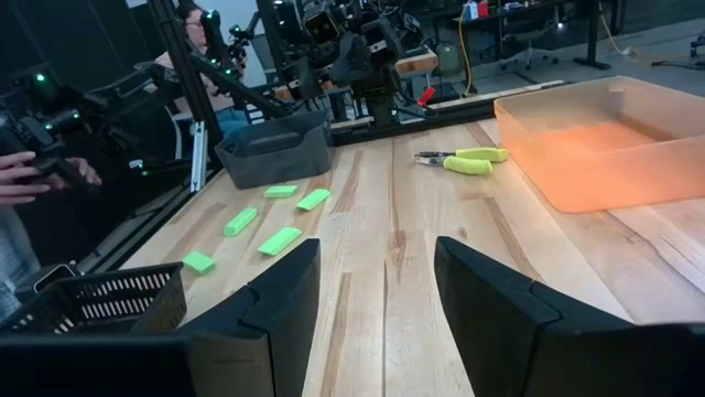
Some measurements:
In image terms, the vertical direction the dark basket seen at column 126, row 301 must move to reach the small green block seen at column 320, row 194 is up.
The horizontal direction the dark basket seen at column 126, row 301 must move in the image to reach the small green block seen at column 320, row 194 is right.
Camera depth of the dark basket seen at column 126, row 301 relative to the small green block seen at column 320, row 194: closer.
